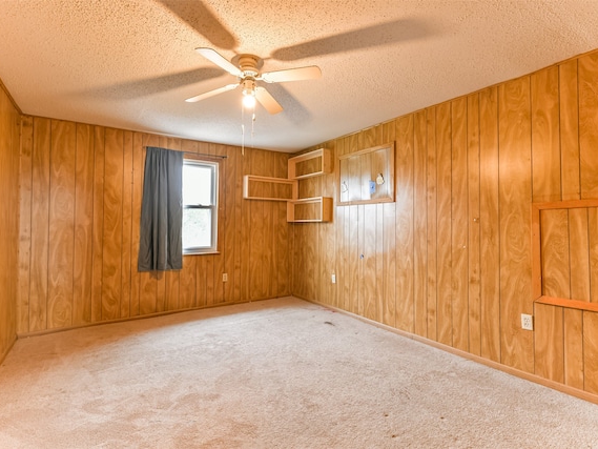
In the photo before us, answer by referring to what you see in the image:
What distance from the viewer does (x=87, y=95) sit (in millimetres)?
2930

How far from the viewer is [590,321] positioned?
2.27 metres

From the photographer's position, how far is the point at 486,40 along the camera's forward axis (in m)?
2.11

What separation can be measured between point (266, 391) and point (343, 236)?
97.0 inches

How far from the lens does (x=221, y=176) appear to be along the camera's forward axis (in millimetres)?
4731

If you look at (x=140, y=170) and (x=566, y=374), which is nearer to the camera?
(x=566, y=374)

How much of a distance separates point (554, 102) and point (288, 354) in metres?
2.92

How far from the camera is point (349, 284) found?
14.0ft

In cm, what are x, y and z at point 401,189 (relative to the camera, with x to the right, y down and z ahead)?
(112, -38, 357)

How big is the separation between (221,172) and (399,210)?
259 cm

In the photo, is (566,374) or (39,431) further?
(566,374)

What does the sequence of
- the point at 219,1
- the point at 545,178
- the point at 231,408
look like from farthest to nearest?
the point at 545,178
the point at 231,408
the point at 219,1

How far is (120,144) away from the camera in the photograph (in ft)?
13.0

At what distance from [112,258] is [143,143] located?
149 centimetres

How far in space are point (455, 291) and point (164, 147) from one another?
150 inches

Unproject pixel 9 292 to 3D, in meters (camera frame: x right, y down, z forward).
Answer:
(-2.84, 0.67, 3.13)

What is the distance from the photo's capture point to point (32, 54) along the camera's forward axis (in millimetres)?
2232

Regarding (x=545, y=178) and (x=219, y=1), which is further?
(x=545, y=178)

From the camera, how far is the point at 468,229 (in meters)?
2.97

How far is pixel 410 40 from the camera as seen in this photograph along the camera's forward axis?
2.10 metres

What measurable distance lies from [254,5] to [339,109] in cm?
172

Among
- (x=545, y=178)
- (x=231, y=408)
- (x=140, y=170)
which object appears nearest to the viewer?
(x=231, y=408)

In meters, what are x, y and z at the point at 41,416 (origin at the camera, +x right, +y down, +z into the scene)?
(-1.58, 1.18, 1.96)
